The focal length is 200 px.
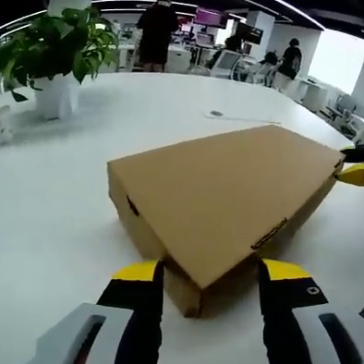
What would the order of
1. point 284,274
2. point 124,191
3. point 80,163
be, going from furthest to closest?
1. point 80,163
2. point 124,191
3. point 284,274

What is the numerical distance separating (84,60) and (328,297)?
0.605 m

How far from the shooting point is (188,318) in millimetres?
164

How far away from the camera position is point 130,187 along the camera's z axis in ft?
0.504

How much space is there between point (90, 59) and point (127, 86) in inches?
13.64

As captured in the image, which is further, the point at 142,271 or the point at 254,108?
the point at 254,108

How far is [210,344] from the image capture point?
14.3 cm

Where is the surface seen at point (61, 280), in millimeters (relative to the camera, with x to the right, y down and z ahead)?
(-143, 111, 172)

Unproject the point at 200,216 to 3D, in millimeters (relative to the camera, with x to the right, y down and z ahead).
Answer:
(12, 23, 127)

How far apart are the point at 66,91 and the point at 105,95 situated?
202 mm

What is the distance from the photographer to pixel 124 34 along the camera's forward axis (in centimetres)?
430.9

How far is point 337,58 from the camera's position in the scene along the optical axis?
3.231 metres

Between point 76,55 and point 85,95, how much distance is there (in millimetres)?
316

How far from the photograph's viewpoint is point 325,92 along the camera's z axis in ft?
11.375

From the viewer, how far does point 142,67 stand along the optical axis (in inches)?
98.49

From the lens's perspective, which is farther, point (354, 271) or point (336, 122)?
point (336, 122)

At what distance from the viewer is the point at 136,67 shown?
2.616 m

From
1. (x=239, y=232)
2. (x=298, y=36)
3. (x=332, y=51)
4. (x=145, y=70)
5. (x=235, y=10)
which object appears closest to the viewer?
(x=239, y=232)

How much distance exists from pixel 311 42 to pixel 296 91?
228.4 cm

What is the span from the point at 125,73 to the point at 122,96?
41.3 centimetres

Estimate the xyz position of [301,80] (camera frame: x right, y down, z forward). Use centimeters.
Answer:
(272.5, -243.4, 350.6)

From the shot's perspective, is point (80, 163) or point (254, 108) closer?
point (80, 163)

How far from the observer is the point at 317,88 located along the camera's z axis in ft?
11.522
